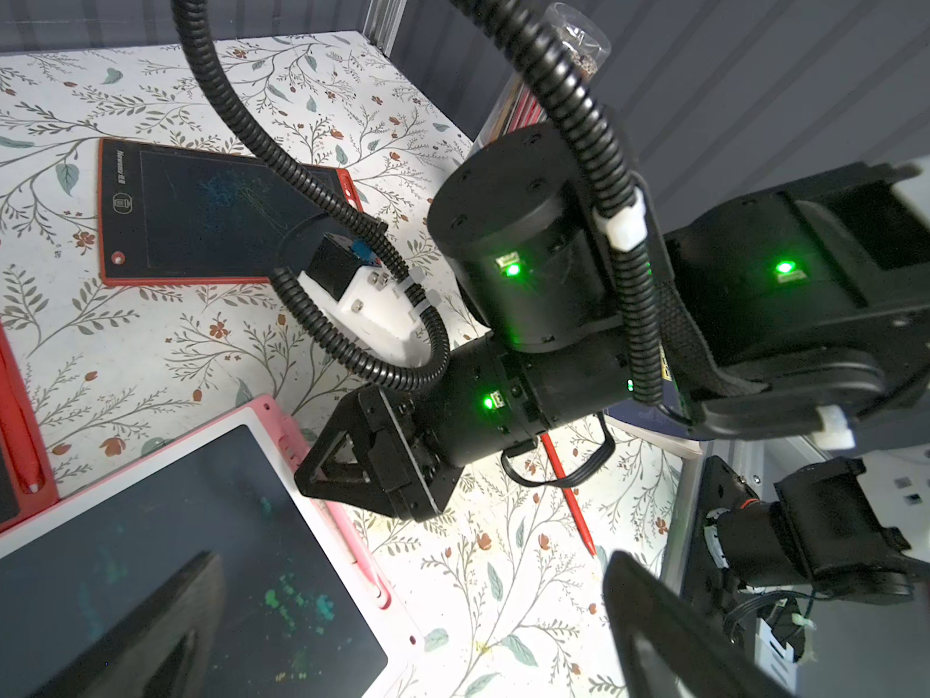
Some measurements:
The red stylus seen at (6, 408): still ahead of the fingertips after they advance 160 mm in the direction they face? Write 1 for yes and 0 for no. 0
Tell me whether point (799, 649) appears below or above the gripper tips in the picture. below
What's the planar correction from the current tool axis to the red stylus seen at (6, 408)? 227 mm left, 39 mm down
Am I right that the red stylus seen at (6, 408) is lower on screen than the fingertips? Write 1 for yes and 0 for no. 0
